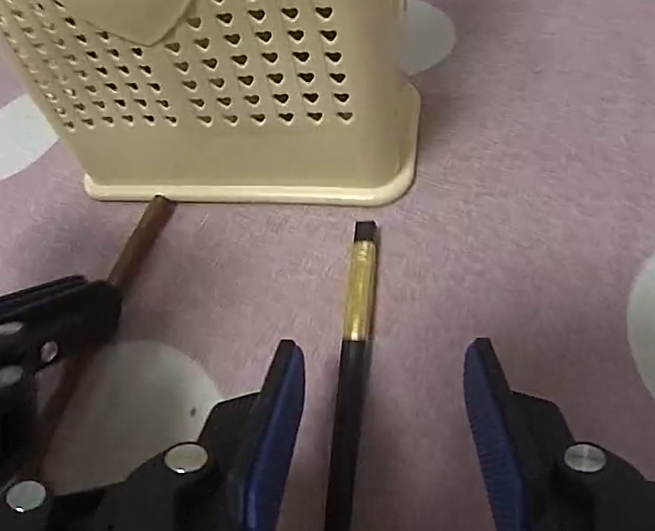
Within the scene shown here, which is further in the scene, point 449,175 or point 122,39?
point 449,175

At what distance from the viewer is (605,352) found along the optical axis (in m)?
0.14

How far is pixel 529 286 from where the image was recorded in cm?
15.6

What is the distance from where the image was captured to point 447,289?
0.16 meters

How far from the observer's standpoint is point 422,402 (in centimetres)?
14.4

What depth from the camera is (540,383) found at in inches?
5.49

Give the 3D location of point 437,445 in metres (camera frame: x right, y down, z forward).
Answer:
(0.028, 0.048, 0.136)

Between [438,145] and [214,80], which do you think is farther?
[438,145]

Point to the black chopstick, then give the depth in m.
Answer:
[347, 425], 0.142 m

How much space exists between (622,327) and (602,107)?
0.315ft

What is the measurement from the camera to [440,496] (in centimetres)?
12.9

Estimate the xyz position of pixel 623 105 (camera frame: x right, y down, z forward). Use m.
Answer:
(0.117, -0.062, 0.189)

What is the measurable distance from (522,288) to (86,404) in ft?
0.46

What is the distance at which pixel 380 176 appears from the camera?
177 mm

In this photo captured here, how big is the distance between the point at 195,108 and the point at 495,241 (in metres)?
0.10

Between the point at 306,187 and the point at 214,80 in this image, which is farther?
the point at 306,187

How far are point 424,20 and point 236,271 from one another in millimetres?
152

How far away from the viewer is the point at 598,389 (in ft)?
0.44
